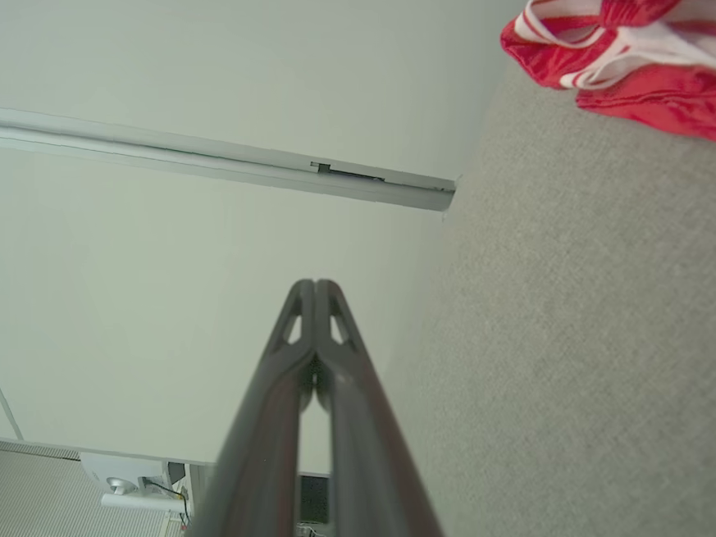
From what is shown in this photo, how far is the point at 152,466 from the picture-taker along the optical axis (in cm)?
129.0

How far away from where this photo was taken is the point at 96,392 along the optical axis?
1.013 metres

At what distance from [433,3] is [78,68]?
533 millimetres

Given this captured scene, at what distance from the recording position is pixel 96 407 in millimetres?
1052

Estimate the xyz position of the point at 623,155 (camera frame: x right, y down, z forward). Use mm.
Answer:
(121, -52, 193)

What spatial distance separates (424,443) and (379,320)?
55.1 cm

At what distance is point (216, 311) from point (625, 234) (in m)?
0.816

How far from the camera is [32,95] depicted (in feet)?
1.915

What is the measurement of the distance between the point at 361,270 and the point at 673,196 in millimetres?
676

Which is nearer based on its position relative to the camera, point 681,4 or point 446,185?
point 681,4

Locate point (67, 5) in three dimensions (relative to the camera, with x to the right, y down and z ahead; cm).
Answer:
(-41.0, -37.4, 52.0)

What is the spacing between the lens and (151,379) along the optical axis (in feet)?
3.239

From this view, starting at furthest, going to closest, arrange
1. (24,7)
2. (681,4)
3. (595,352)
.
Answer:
(24,7), (595,352), (681,4)

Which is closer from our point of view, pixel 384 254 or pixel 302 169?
pixel 302 169

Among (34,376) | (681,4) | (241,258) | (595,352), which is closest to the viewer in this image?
(681,4)

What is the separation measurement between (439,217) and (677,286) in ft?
2.036

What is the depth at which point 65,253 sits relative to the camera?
75.5cm

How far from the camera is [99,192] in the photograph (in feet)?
2.248

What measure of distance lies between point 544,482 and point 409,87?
1.864 ft

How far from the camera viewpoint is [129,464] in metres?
1.273

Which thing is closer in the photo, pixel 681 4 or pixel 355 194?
pixel 681 4

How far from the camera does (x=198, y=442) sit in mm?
1170

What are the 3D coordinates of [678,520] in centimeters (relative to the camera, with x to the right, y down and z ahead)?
(11.5, 9.1, 14.8)
